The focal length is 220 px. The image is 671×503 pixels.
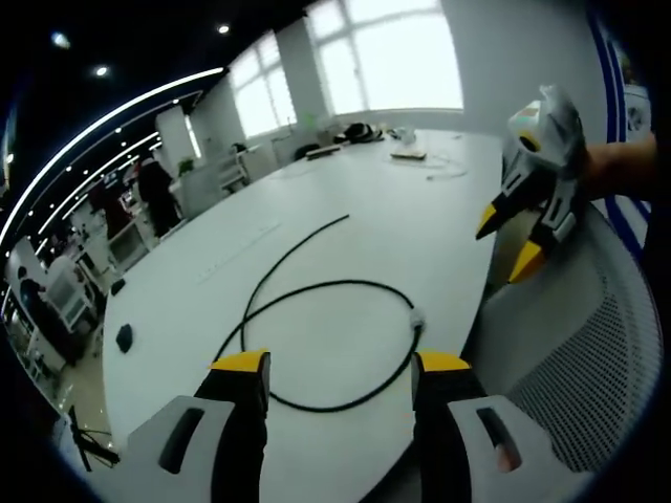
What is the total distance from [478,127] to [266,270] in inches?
84.46

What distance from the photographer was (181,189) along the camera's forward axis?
129.1 cm

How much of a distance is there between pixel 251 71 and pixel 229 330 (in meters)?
3.85

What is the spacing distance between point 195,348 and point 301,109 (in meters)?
2.99

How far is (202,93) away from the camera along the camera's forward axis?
3.29 meters

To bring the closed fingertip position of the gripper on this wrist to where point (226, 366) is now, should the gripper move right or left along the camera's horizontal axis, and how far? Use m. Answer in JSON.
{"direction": "left", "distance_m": 0.055}

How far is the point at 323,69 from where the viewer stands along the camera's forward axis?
1982 mm

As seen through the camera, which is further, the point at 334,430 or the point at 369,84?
the point at 369,84

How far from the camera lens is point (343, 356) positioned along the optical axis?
294 millimetres

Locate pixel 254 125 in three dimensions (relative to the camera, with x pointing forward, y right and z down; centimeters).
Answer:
(314.6, -144.4, -217.5)

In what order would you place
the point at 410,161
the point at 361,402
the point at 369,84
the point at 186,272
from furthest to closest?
the point at 369,84
the point at 410,161
the point at 186,272
the point at 361,402

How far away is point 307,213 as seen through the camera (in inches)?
26.69

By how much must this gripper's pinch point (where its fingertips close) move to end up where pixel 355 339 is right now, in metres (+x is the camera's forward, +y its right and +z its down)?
(0.199, 0.021, 0.070)

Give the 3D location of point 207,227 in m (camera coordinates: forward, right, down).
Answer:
(0.801, -0.544, -0.104)

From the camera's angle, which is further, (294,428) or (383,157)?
(383,157)

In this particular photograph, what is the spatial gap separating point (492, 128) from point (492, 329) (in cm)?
208.5

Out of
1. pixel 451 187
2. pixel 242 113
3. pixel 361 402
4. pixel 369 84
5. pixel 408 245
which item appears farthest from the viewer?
pixel 242 113

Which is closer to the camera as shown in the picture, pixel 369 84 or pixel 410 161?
pixel 410 161

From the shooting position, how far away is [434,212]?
0.54 metres

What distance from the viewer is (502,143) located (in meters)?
1.08

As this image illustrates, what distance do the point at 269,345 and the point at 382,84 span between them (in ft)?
8.08

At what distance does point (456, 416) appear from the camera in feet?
0.16

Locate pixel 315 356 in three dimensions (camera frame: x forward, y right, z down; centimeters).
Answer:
(30.3, -3.6, 15.3)

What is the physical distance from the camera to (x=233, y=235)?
67.9 centimetres

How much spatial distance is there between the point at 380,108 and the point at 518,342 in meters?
2.48

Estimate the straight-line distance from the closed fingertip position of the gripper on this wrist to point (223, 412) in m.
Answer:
0.08

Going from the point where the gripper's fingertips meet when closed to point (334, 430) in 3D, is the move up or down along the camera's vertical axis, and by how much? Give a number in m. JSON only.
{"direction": "down", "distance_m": 0.158}
